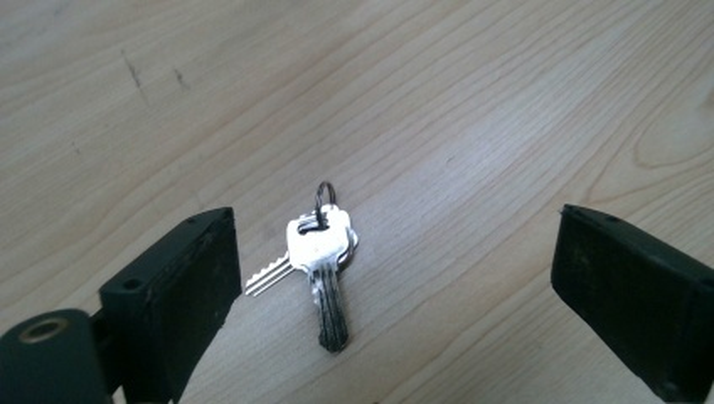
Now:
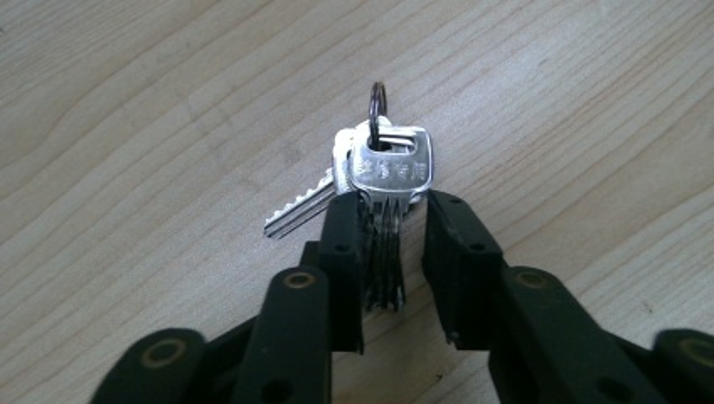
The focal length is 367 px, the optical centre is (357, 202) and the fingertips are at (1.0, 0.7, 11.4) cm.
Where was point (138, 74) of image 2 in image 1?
[165, 178]
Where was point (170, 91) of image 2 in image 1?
[186, 189]
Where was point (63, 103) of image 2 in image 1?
[112, 199]
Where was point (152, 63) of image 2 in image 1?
[175, 170]
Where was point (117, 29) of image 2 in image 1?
[153, 147]
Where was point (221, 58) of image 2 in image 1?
[222, 165]
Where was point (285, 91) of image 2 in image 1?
[265, 187]
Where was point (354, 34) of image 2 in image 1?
[315, 145]
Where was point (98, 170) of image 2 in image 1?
[132, 247]
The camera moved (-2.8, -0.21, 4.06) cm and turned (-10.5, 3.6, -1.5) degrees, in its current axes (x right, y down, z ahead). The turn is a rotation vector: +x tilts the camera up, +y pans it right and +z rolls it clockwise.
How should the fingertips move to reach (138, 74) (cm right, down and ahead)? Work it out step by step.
Same point in image 1: (165, 178)
Lens distortion: small
Without the rotation = (165, 178) rotated by (10.5, -3.6, 1.5) degrees = (130, 101)
Shift in y = 101 - 74 = 27 px
Pixels from centre = 101 - 202 = -101 px
Depth = (focal length * move down - pixels from centre * move ahead) / shift = (367 * (-0.21) - (-101) * 4.06) / 27 = (-77.07 - (-410.06)) / 27 = 332.99 / 27 = 12.3 cm
Right of the camera = (x - centre x) * depth / focal length = (138 - 357) * 12.3 / 367 = -7.3 cm
Down from the camera = (y - centre y) * depth / focal length = (74 - 202) * 12.3 / 367 = -4.3 cm
Offset = (right, down, depth) - fingertips = (-7.3, -4.3, 12.3) - (1.0, 0.7, 11.4) = (-8.3, -5.0, 0.9) cm
Is that point where the fingertips would close? no
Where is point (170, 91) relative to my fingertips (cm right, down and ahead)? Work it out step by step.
Same point in image 1: (186, 189)
Lens distortion: small
Without the rotation = (186, 189) rotated by (10.5, -3.6, 1.5) degrees = (154, 114)
Shift in y = 114 - 91 = 23 px
Pixels from centre = 114 - 202 = -88 px
Depth = (focal length * move down - pixels from centre * move ahead) / shift = (367 * (-0.21) - (-88) * 4.06) / 23 = (-77.07 - (-357.28)) / 23 = 280.21 / 23 = 12.2 cm
Right of the camera = (x - centre x) * depth / focal length = (170 - 357) * 12.2 / 367 = -6.2 cm
Down from the camera = (y - centre y) * depth / focal length = (91 - 202) * 12.2 / 367 = -3.7 cm
Offset = (right, down, depth) - fingertips = (-6.2, -3.7, 12.2) - (1.0, 0.7, 11.4) = (-7.2, -4.4, 0.8) cm
Is that point where the fingertips would close? no
